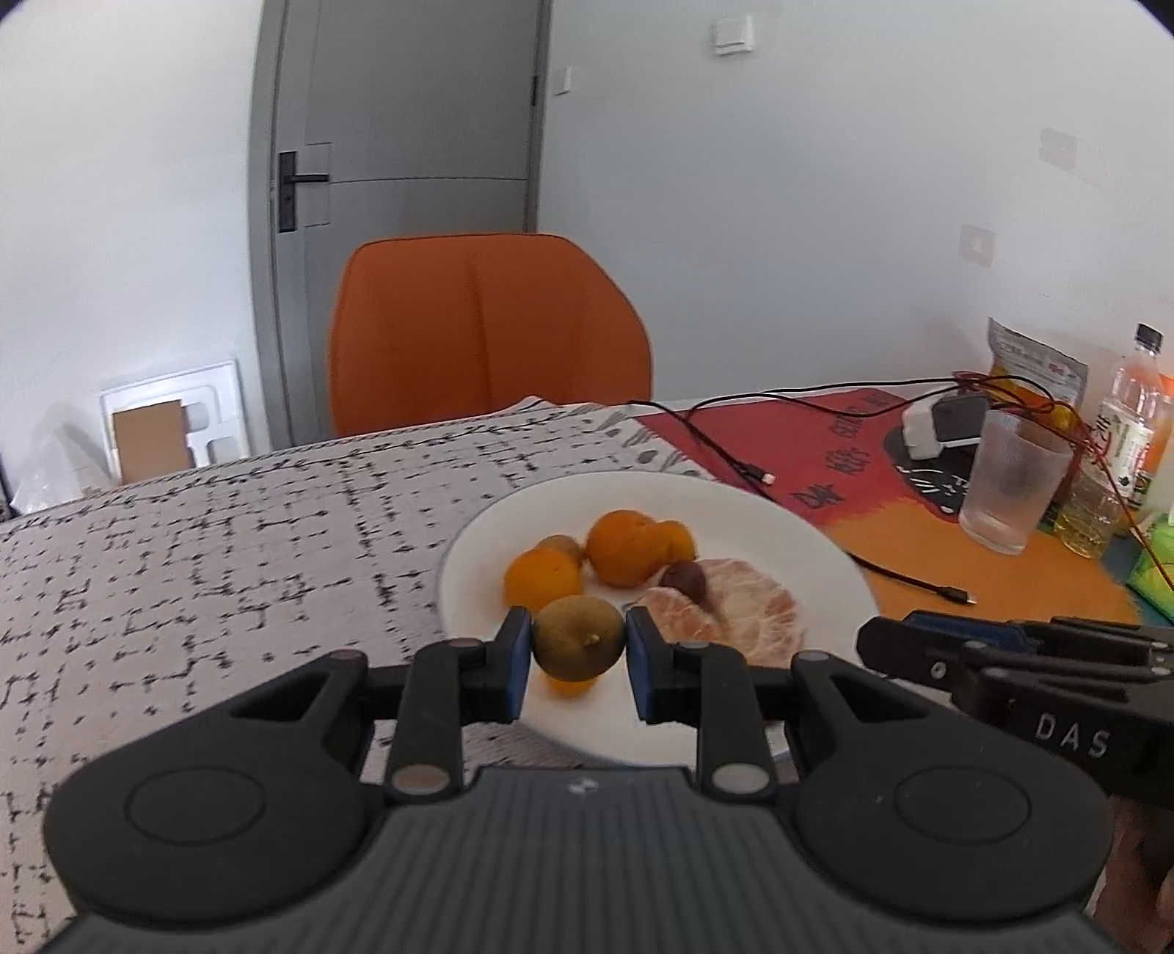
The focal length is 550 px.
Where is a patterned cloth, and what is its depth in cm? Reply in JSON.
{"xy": [219, 529], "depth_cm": 30.4}
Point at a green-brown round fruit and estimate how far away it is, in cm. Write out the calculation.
Position in the image: (579, 635)
Opposite edges: (577, 595), (580, 684)
Size in pixels = sqrt((580 - 577)**2 + (684 - 595)**2) = 89 px
True size ~ 2.3 cm
Depth = focal length * true size / size in pixels = 550 * 2.3 / 89 = 14.2 cm
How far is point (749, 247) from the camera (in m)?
0.93
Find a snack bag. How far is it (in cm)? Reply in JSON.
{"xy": [1035, 366], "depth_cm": 45.6}
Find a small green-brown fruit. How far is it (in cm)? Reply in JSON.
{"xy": [560, 544], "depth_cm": 27.6}
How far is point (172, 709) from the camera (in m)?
0.18
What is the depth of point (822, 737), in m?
0.07
